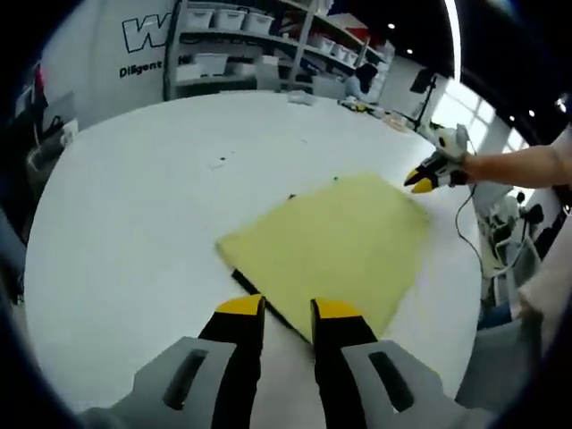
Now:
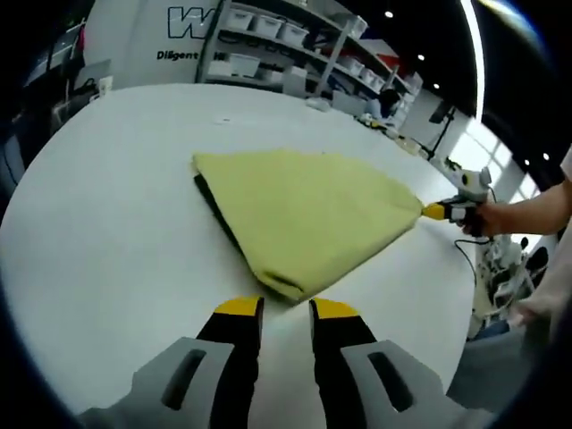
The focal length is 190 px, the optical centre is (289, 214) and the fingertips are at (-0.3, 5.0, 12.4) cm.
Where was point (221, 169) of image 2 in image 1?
[246, 246]
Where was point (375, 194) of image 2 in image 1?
[379, 204]
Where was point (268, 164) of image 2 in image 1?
[284, 223]
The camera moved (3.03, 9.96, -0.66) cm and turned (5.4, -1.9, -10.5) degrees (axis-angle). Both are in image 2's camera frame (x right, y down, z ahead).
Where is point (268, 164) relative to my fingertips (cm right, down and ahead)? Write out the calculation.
In image 1: (284, 223)
Lens distortion: small
With the camera's turn undone = (284, 223) rotated by (-5.4, 1.9, 10.5) degrees = (287, 240)
Disparity in y = 240 - 164 = 76 px
Pixels from centre = 240 - 214 = 26 px
Depth = (focal length * move down - pixels from centre * move ahead) / disparity = (190 * 9.96 - 26 * (-0.66)) / 76 = (1892.4 - (-17.16)) / 76 = 1909.56 / 76 = 25.1 cm
Right of the camera: about -2.9 cm
Down from the camera: about -6.8 cm
Offset = (right, down, depth) - fingertips = (-2.9, -6.8, 25.1) - (-0.3, 5.0, 12.4) = (-2.6, -11.8, 12.7) cm
Would the fingertips close on that exact spot? no
